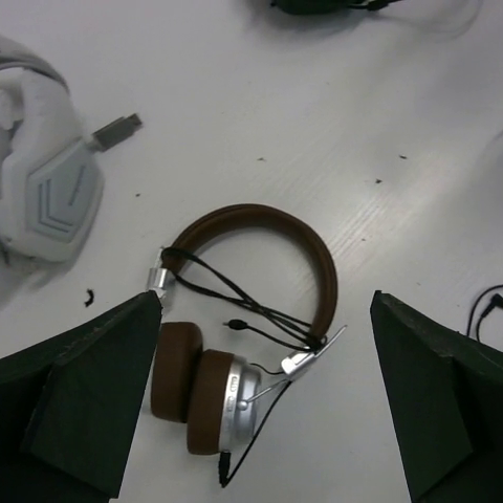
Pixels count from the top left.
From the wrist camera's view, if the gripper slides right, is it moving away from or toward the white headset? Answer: Away from.
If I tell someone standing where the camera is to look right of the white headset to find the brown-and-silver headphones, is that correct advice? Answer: Yes.
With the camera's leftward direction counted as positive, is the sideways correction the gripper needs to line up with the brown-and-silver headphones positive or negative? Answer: Positive.
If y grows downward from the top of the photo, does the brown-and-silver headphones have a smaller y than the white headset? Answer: No.
